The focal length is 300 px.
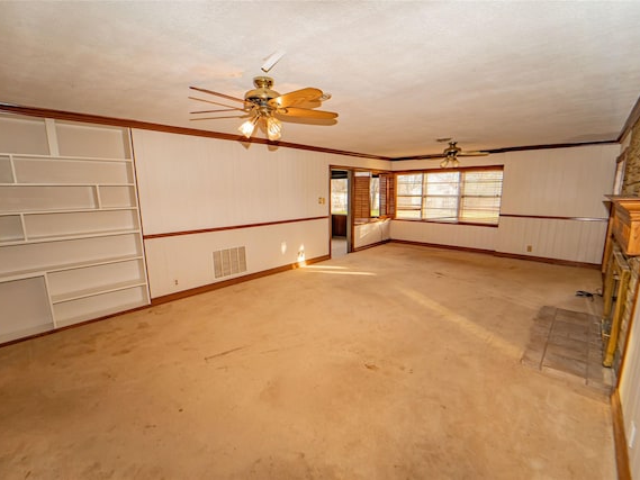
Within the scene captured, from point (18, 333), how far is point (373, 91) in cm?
457

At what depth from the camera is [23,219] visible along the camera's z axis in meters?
2.99

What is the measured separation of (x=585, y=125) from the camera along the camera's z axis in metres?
4.19

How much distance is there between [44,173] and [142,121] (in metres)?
1.22

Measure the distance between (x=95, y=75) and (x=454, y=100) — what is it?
10.4ft

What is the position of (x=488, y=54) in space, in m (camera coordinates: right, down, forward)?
(1.12, -1.23, 2.00)

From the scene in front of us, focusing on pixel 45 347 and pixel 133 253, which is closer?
pixel 45 347

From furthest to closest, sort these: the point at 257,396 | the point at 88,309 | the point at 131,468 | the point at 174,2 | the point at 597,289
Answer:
the point at 597,289 → the point at 88,309 → the point at 257,396 → the point at 131,468 → the point at 174,2

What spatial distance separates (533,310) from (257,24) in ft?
14.3

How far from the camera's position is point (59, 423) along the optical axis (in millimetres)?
2070

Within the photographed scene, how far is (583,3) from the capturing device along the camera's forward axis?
1.46 metres

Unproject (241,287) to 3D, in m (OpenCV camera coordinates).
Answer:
(-1.32, 0.79, 4.90)

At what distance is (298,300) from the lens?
4291 mm

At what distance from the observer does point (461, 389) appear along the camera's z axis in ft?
7.96

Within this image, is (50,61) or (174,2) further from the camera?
(50,61)

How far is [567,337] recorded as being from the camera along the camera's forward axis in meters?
3.14

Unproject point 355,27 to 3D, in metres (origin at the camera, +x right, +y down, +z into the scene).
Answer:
(0.20, -1.17, 1.64)

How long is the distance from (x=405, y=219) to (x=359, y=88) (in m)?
6.33

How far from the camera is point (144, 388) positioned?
2415 mm

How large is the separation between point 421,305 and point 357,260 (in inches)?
106

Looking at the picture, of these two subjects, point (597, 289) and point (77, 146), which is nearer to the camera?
point (77, 146)

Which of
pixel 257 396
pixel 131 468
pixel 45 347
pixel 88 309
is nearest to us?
pixel 131 468

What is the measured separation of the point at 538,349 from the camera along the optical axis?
116 inches
